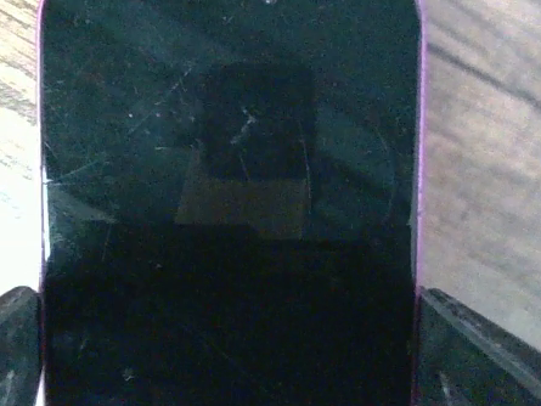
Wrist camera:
What's the planar correction from the current tool axis to the purple phone at pixel (229, 193)? Report lengths in centimeters. 0.0 cm to the right and 2.6 cm up
